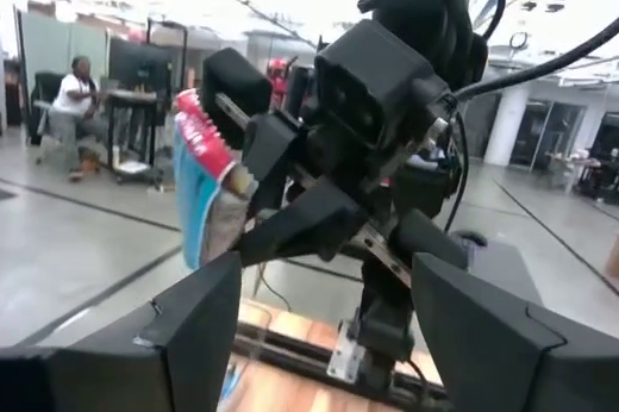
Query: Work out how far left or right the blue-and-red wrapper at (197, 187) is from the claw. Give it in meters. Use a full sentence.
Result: The off-center distance of the blue-and-red wrapper at (197, 187) from the gripper centerline is 0.039 meters left.
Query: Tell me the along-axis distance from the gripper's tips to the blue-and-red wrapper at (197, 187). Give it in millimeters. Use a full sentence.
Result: In the pointing direction, the distance still to close between the jaws and the blue-and-red wrapper at (197, 187) is 18 millimeters.
